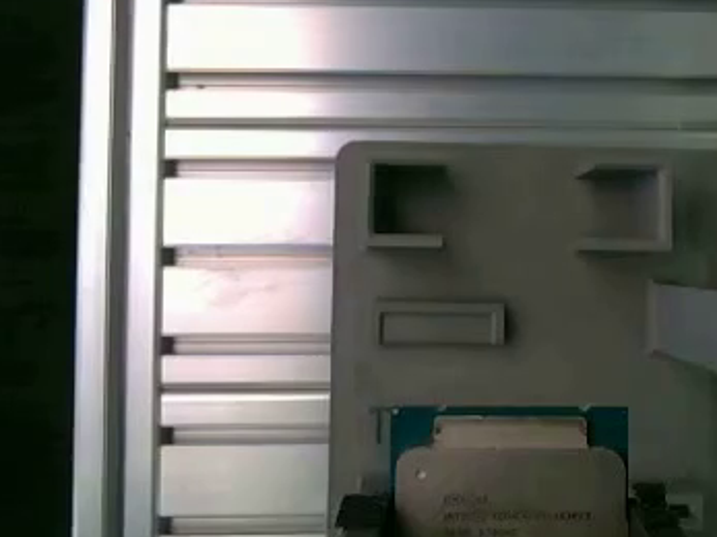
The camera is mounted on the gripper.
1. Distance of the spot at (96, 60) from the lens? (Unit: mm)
The camera is 382 millimeters from the spot at (96, 60).
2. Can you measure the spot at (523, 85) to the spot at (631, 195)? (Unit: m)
Roughly 0.071 meters.
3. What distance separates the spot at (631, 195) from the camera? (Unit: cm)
Its depth is about 36.0 centimeters.
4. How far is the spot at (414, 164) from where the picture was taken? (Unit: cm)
I'd say 33.1 centimeters.
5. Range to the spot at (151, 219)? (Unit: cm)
Around 38.3 centimeters.
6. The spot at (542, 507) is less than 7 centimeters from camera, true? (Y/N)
N.
